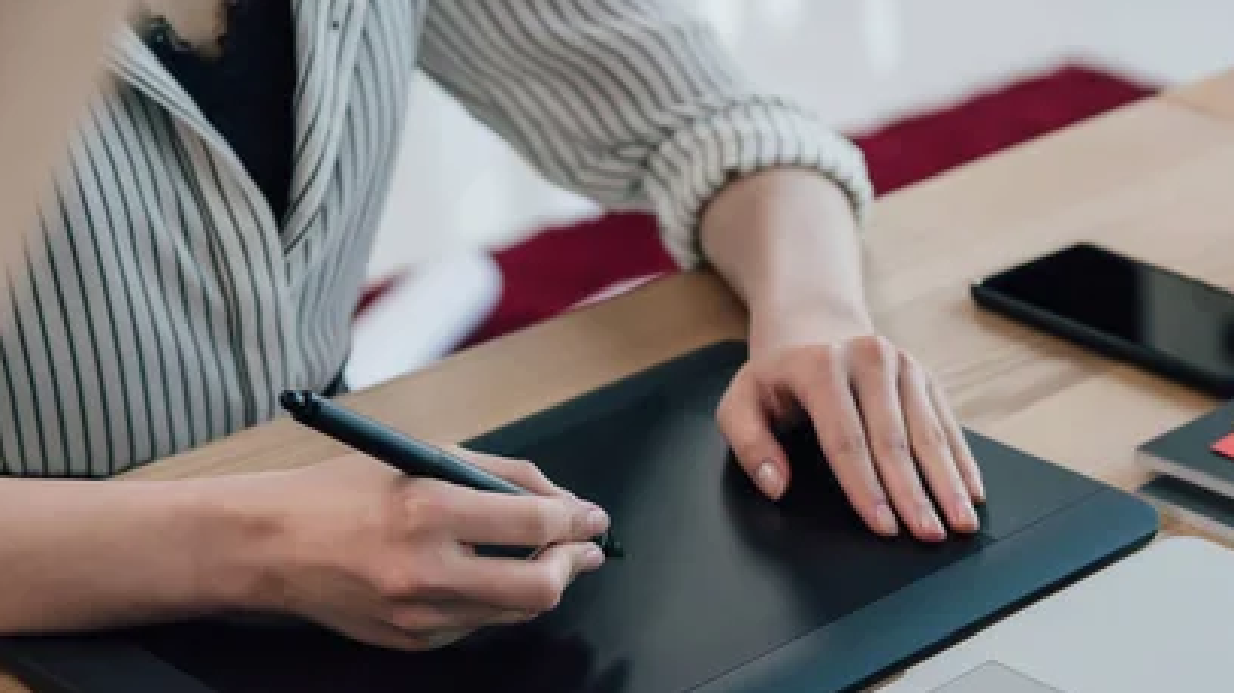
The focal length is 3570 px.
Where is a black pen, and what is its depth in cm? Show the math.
Pixel: (403, 452)
Opposite edges: (279, 397), (624, 552)
Size in pixels = √((624 - 279)² + (552 - 397)²) = 378 px
Physical size ≈ 13.5 cm
Distance from the camera = focal length · physical size / size in pixels = 3570 · 13.5 / 378 = 127.5 cm
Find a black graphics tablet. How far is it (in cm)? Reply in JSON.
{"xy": [594, 664], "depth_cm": 128.5}
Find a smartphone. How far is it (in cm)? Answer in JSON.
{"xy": [1156, 319], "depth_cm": 156.9}
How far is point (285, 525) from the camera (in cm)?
131.3
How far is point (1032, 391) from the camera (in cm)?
151.8
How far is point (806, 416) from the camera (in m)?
1.455
